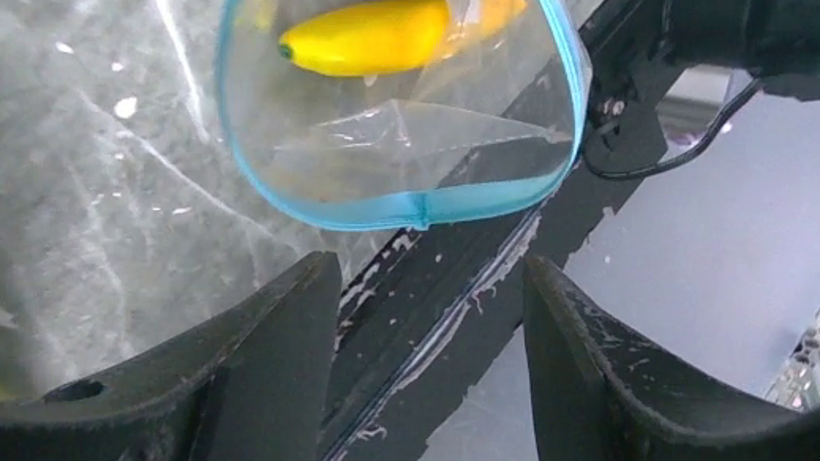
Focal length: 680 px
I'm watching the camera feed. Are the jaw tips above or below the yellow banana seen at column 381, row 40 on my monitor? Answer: The jaw tips appear below the yellow banana seen at column 381, row 40 in the photo.
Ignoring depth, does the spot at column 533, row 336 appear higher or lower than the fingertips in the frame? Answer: The spot at column 533, row 336 is lower in the frame.
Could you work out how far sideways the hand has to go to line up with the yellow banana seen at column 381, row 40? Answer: Best guess: 2.6 cm left.
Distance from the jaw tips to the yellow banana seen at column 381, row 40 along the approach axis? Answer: 14.4 cm forward.
